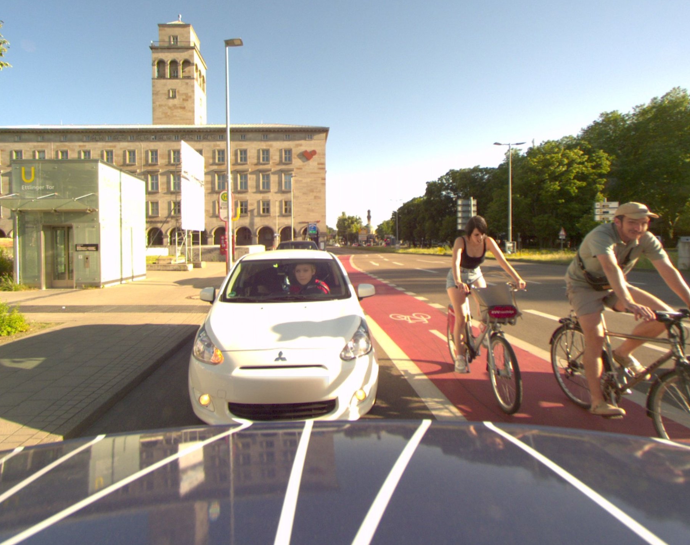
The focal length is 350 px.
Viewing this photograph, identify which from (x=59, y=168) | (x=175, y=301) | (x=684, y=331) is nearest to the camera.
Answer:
(x=684, y=331)

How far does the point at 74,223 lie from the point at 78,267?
1.42 m

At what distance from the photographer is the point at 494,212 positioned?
186ft

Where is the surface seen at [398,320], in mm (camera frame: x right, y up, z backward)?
(1047, -989, -7519)

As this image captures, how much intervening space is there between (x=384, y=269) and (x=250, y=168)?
1613 inches

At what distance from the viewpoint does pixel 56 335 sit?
5801mm

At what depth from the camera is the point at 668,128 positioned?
195 ft

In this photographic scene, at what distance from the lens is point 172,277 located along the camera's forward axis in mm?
15368

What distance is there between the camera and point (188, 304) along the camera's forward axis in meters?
8.93

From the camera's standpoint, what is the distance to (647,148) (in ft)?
199

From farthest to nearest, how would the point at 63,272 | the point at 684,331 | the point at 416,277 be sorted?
the point at 416,277
the point at 63,272
the point at 684,331

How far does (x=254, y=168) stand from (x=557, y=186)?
4466cm

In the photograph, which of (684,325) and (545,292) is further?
(545,292)

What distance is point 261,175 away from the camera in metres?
53.6

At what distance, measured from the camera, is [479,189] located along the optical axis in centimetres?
7829

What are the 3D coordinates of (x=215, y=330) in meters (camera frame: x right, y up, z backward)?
(-1.19, -0.52, -3.07)

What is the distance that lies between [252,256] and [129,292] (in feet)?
57.6

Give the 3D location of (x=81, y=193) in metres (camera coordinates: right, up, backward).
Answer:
(-8.56, 2.54, -10.24)

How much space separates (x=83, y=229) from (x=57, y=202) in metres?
1.21

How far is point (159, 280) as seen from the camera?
1397 cm

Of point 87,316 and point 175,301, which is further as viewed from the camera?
point 175,301

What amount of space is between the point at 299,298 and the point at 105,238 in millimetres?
9923

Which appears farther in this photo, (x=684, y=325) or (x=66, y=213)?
(x=66, y=213)
